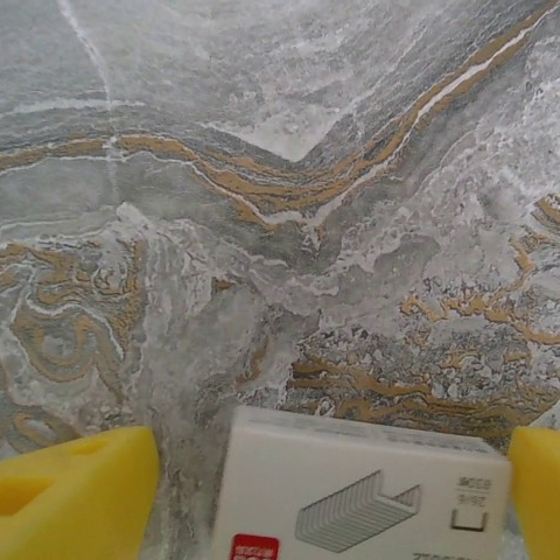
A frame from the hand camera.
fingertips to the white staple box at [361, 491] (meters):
0.011
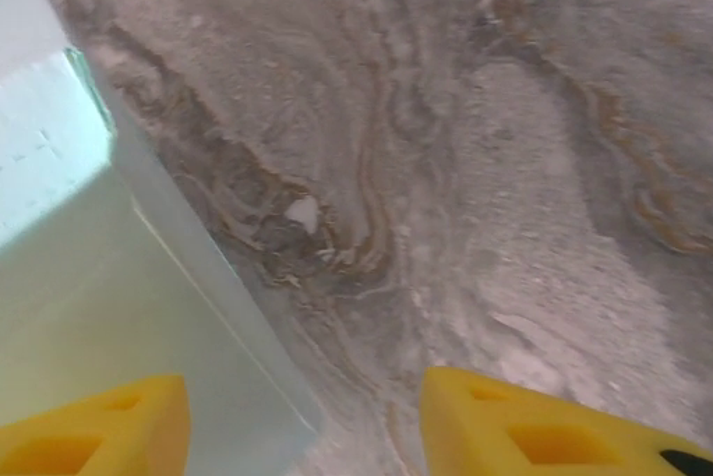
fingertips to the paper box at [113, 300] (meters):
0.036
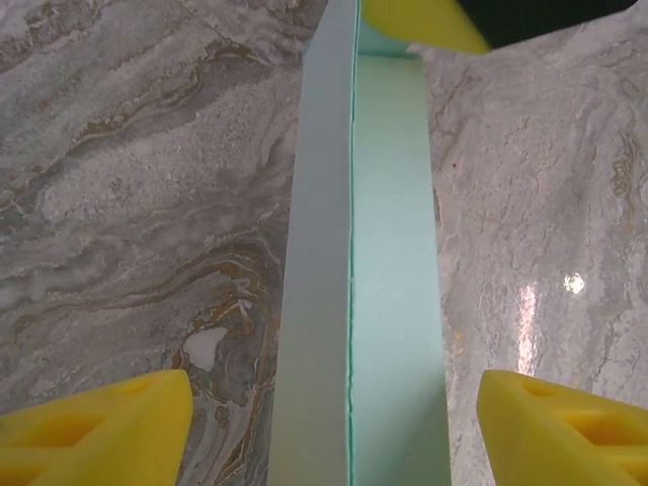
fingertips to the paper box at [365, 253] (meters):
0.036
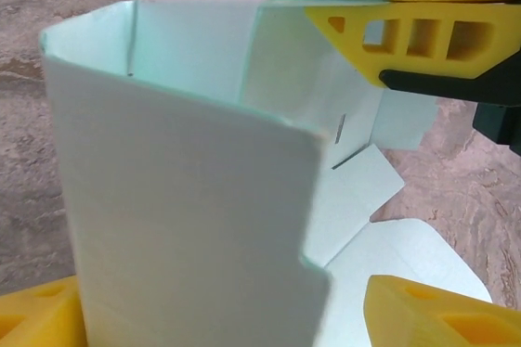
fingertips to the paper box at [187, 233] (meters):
0.042
